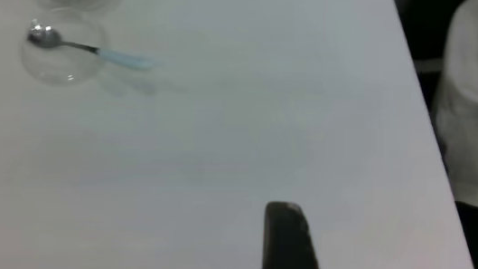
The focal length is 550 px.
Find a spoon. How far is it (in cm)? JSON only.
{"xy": [42, 35], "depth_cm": 55.4}
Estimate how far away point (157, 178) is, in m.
0.485
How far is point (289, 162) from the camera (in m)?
0.500
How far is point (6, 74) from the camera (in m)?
0.531
